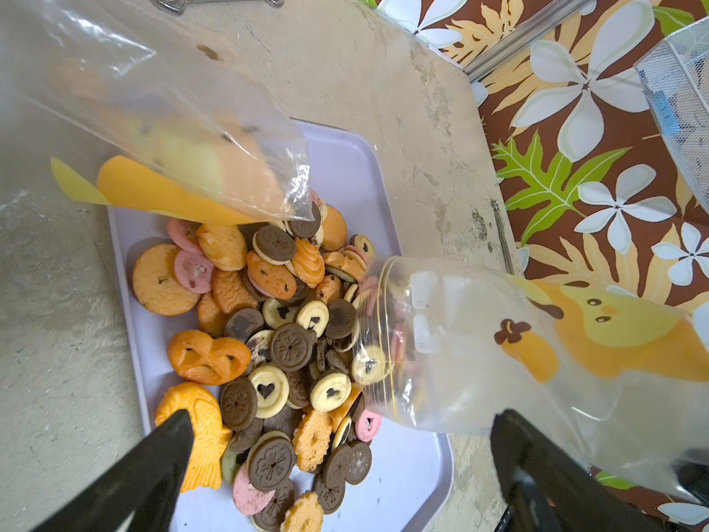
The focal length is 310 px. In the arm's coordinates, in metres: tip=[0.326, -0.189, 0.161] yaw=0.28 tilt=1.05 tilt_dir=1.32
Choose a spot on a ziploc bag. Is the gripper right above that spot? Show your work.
Ziploc bag: pixel (48, 70)
Where the gripper would land: (206, 408)
Error right in the picture ≈ -0.098 m
Error up in the picture ≈ 0.107 m
Picture right, in the arm's axes = (cos(yaw), sin(yaw)) = (cos(0.28), sin(0.28)) = (0.961, 0.276)
Picture up, in the arm's axes = (-sin(yaw), cos(yaw)) = (-0.276, 0.961)
Move = error right × picture right + error up × picture up = -0.098 × (0.961, 0.276) + 0.107 × (-0.276, 0.961) = (-0.124, 0.076) m
Goal = tip + move = (0.326, -0.189) + (-0.124, 0.076) = (0.202, -0.113) m
Distance to move = √((-0.124)² + 0.076²) = 0.145 m
Lined up (within 0.02 m)? 0.145 ≥ 0.02, so no
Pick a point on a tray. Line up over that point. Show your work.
Tray: pixel (400, 496)
Where the gripper would land: (206, 408)
Error right in the picture ≈ 0.199 m
Error up in the picture ≈ -0.081 m
Picture right, in the arm's axes = (cos(yaw), sin(yaw)) = (cos(0.28), sin(0.28)) = (0.961, 0.276)
Picture up, in the arm's axes = (-sin(yaw), cos(yaw)) = (-0.276, 0.961)
Move = error right × picture right + error up × picture up = 0.199 × (0.961, 0.276) + (-0.081) × (-0.276, 0.961) = (0.214, -0.023) m
Goal = tip + move = (0.326, -0.189) + (0.214, -0.023) = (0.540, -0.212) m
Distance to move = √(0.214² + (-0.023)²) = 0.215 m
Lined up to begin with (within 0.02 m)? 0.215 ≥ 0.02, so no
